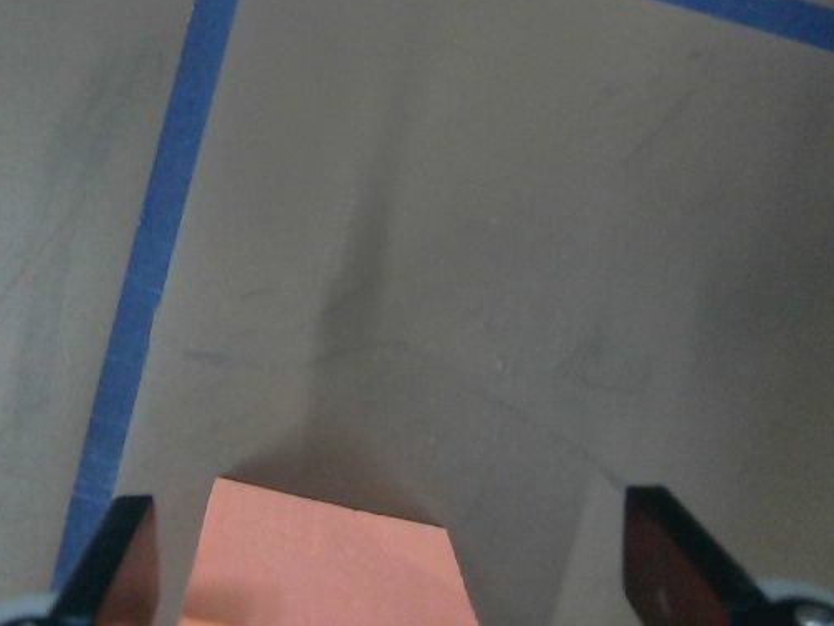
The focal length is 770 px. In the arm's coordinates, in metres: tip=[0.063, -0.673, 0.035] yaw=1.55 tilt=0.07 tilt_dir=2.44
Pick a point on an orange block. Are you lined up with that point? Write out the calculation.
Orange block: pixel (282, 560)
Where the gripper would land: (369, 449)
Error right in the picture ≈ -0.022 m
Error up in the picture ≈ -0.012 m
Picture right, in the arm's axes = (cos(yaw), sin(yaw)) = (cos(1.55), sin(1.55)) = (0.021, 1.000)
Picture up, in the arm's axes = (-sin(yaw), cos(yaw)) = (-1.000, 0.021)
Move = error right * picture right + error up * picture up = -0.022 * (0.021, 1.000) + (-0.012) * (-1.000, 0.021) = (0.012, -0.022) m
New position = tip + move = (0.063, -0.673) + (0.012, -0.022) = (0.075, -0.695) m
Length of the move = sqrt(0.012^2 + (-0.022)^2) = 0.025 m
Lined up (within 0.02 m)? 0.025 >= 0.02, so no
